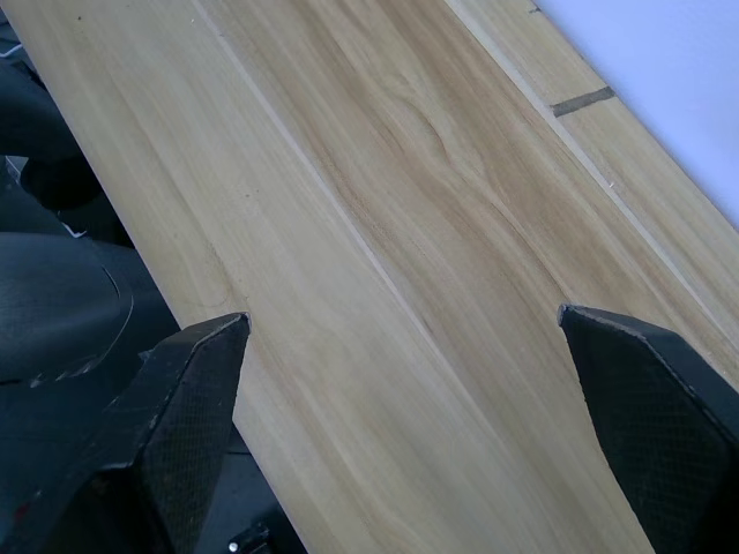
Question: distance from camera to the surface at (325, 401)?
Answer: 8 inches

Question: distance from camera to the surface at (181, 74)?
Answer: 10 inches

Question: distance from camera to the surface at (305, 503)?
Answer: 7 inches

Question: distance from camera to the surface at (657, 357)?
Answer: 3 inches

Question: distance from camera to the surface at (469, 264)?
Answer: 9 inches

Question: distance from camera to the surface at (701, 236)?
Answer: 9 inches

